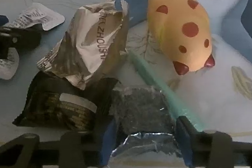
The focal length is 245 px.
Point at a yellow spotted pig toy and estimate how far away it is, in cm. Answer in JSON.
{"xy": [182, 33], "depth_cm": 17.4}
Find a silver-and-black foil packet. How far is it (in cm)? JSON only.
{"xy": [143, 121], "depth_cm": 13.5}
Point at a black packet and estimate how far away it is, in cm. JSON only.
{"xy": [60, 102], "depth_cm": 16.5}
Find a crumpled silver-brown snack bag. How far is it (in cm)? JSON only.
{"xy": [94, 42], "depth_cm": 17.6}
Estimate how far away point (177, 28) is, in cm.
17.6
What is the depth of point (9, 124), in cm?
18.9
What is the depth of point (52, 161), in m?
0.08
